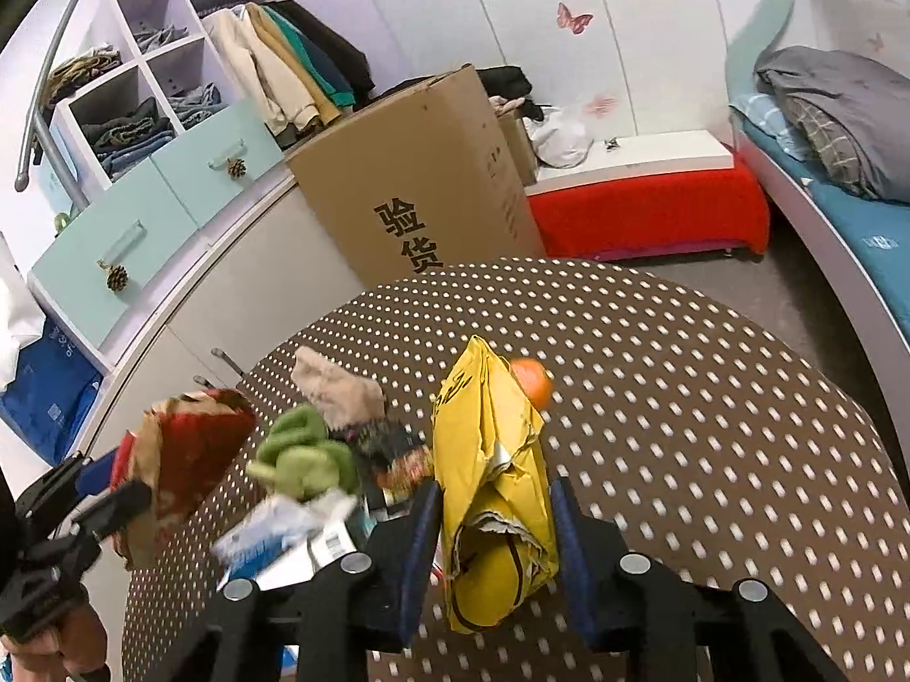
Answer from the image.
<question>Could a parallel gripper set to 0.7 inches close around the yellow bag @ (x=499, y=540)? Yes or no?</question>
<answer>no</answer>
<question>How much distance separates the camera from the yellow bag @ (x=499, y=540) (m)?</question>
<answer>0.109 meters, roughly.</answer>
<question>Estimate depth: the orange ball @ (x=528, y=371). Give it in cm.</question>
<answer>Approximately 20.4 centimeters.</answer>
